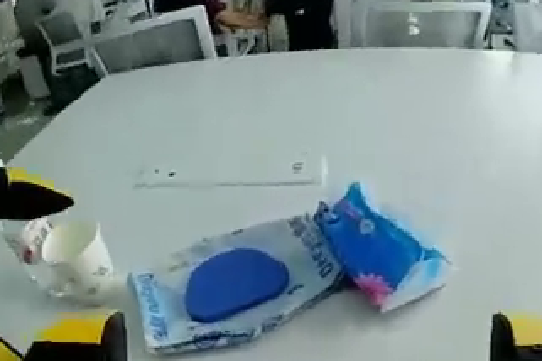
If the white paper cup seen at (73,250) slides right in the image, does the sideways gap between it and the blue tissue pack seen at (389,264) get smaller?
Answer:
yes
If the picture were rotated 90 degrees clockwise, would the white paper cup appear above or below the blue tissue pack?
Answer:
above
